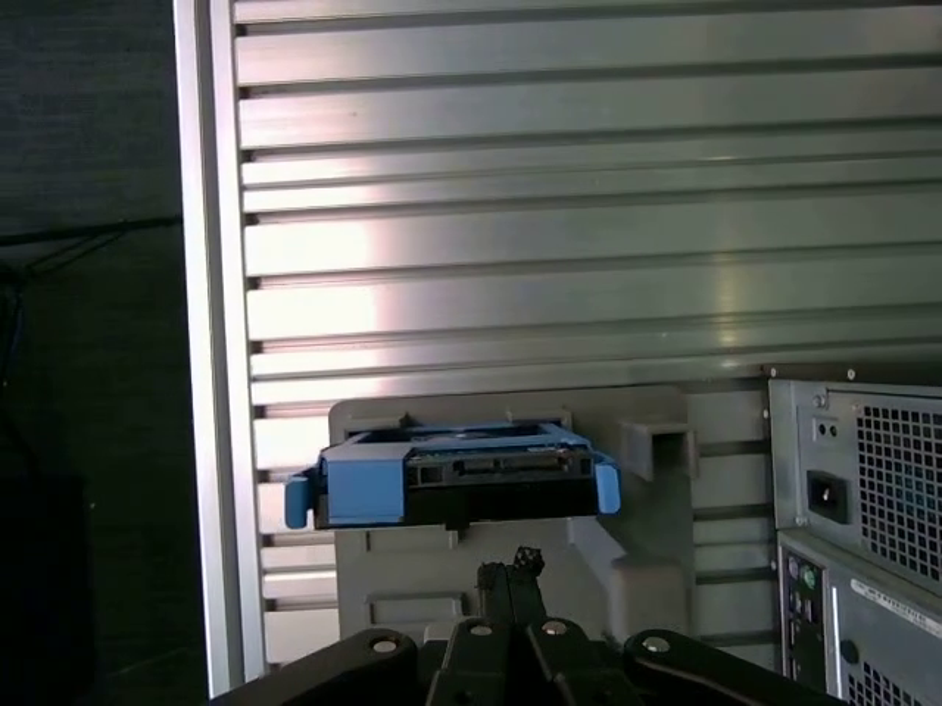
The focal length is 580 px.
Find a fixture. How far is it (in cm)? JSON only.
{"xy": [646, 587], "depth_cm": 21.4}
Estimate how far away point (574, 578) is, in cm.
35.2
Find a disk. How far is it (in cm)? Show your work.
Location: (458, 477)
Endpoints: (289, 480), (620, 473)
Size in pixels = sqrt((620 - 289)^2 + (480 - 473)^2) = 331 px
True size ≈ 11.1 cm
Depth = focal length * true size / size in pixels = 580 * 11.1 / 331 = 19.5 cm
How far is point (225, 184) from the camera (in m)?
0.358
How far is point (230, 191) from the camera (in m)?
0.358
